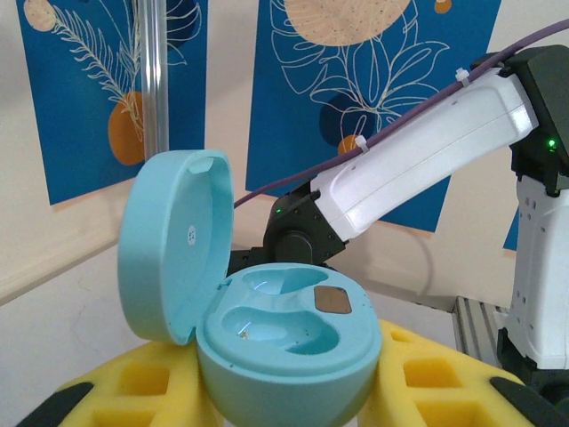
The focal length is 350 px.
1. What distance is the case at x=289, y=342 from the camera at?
around 75 mm
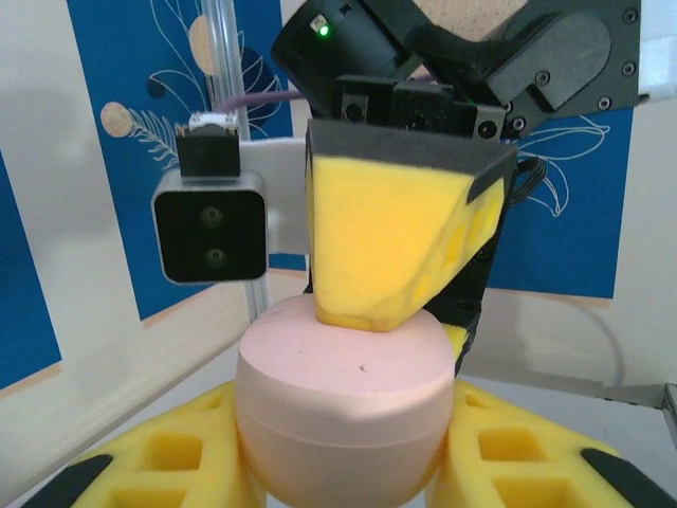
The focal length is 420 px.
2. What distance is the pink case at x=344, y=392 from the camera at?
around 61 mm
